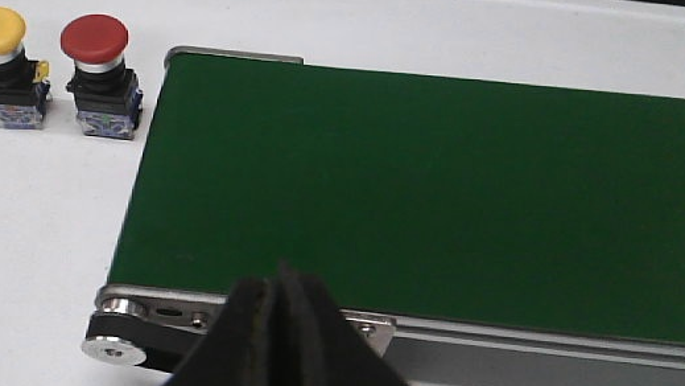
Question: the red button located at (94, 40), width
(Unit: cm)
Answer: 3.7 cm

